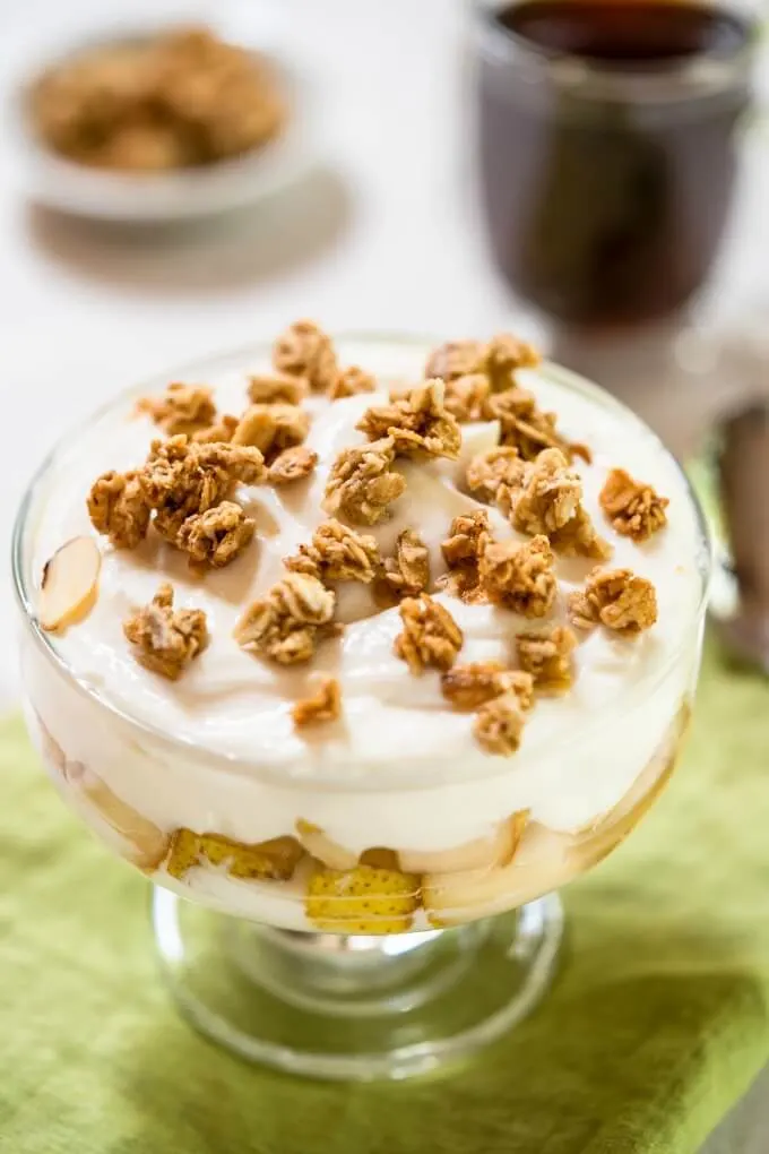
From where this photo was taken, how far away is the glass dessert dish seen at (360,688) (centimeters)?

Depth: 33 cm.

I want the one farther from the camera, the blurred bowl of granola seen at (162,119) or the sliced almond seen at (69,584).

The blurred bowl of granola is the more distant one.

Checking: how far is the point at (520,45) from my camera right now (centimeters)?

It's about 49 cm away.

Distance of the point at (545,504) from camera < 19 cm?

No.

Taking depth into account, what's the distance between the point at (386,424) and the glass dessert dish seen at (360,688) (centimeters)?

Straight line: 5 cm.

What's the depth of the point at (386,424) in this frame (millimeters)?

Roughly 354 mm.

